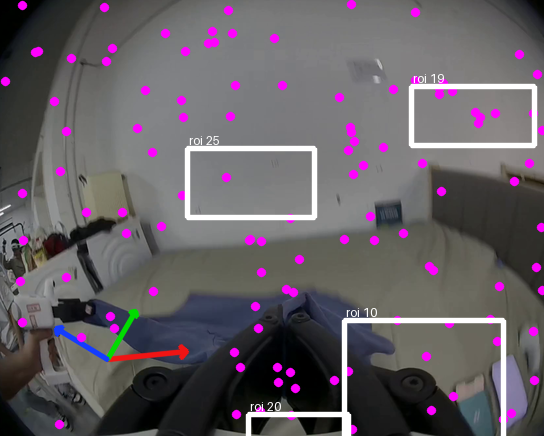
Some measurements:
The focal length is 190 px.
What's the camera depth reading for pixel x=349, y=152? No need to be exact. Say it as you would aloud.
Nine hundred eighty-six millimetres
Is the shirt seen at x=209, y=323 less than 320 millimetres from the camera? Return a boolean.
False
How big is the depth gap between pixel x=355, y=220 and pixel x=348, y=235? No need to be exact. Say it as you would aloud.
One hundred fifty-six millimetres
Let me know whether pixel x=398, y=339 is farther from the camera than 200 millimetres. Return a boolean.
True
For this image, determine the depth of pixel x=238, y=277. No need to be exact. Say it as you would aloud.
Seven hundred forty-four millimetres
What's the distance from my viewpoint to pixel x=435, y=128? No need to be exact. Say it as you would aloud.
Seven hundred fifty-nine millimetres
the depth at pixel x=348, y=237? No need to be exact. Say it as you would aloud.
Eight hundred ninety-three millimetres
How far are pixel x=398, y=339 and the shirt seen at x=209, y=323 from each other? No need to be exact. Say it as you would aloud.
Five hundred five millimetres
